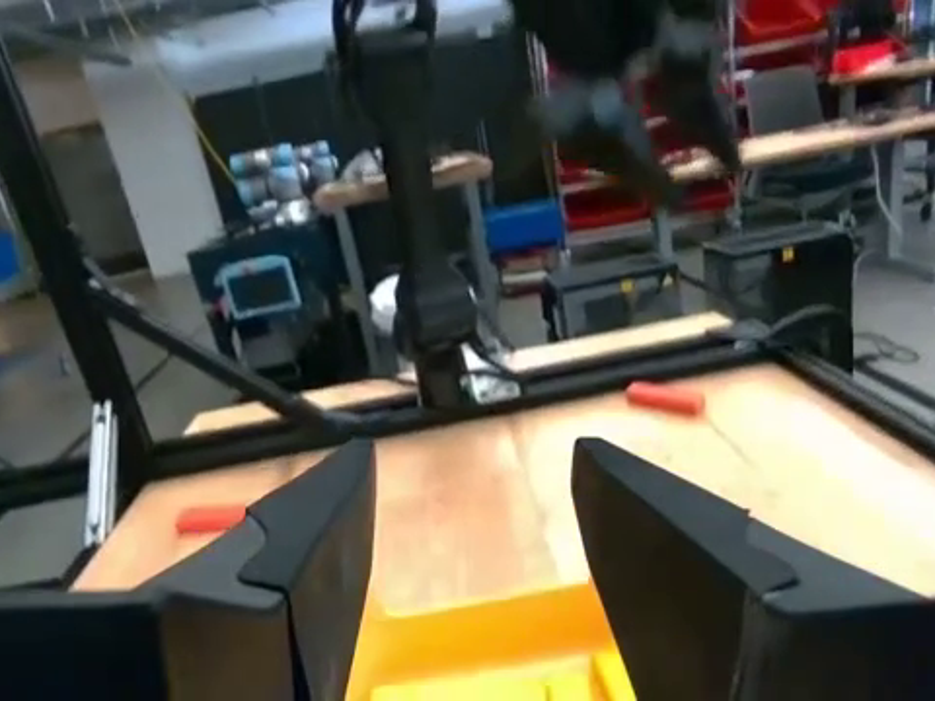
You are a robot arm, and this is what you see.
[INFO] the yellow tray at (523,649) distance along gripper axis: 7.5 inches
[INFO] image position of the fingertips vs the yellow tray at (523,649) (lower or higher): higher
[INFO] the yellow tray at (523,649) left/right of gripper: right
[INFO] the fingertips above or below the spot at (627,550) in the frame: above
